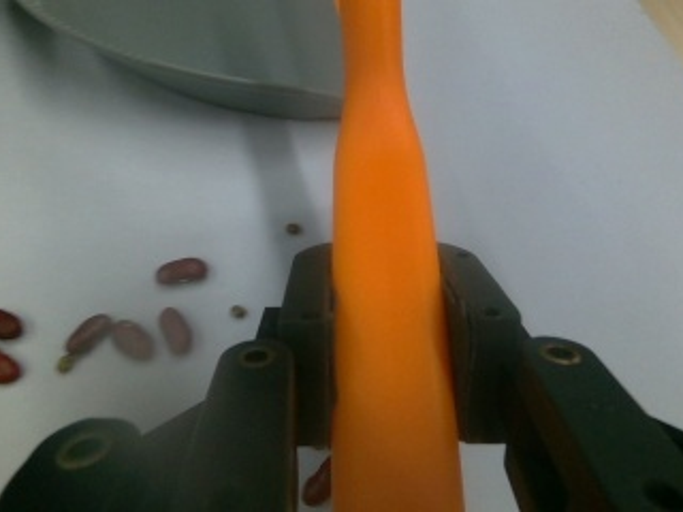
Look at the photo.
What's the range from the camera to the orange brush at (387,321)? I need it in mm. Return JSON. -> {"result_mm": 81}
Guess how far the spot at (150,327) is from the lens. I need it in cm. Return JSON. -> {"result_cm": 14.6}
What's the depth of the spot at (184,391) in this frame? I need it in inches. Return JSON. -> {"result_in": 5.5}
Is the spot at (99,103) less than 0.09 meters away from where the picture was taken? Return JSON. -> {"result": false}
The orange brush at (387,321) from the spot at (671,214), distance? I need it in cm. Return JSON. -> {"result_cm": 18.1}
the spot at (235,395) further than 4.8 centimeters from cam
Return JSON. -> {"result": true}
